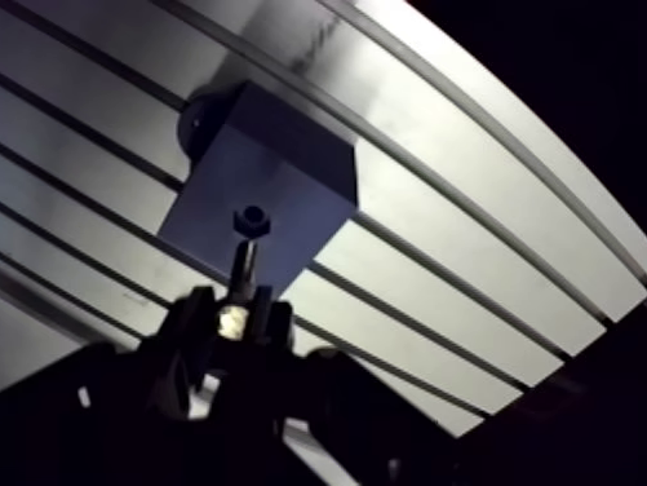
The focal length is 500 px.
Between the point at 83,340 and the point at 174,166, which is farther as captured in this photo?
the point at 83,340

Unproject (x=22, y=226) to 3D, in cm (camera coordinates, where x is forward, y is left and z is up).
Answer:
(32.9, 23.0, 1.4)

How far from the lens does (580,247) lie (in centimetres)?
32.5

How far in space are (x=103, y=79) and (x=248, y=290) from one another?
0.179 metres

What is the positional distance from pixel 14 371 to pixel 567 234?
509 mm

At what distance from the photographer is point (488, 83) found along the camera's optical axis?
0.264 m

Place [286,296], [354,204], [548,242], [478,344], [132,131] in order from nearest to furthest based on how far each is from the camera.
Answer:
[354,204] < [132,131] < [548,242] < [286,296] < [478,344]

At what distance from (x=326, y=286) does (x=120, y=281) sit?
15.8 cm

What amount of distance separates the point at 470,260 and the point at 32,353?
38.6cm

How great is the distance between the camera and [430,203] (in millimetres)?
310

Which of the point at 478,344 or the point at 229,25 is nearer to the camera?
the point at 229,25

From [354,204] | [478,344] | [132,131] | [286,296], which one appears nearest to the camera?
[354,204]

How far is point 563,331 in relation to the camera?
0.373 m

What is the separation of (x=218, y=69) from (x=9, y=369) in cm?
36.9

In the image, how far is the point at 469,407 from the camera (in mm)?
442

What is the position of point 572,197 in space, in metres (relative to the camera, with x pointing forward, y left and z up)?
(0.310, -0.172, 0.032)

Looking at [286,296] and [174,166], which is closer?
[174,166]

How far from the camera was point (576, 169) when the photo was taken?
291 millimetres

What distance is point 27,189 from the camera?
311mm

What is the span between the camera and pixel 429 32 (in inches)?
9.80

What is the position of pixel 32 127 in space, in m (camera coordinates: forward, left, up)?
(0.283, 0.194, 0.078)

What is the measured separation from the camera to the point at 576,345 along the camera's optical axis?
1.255ft
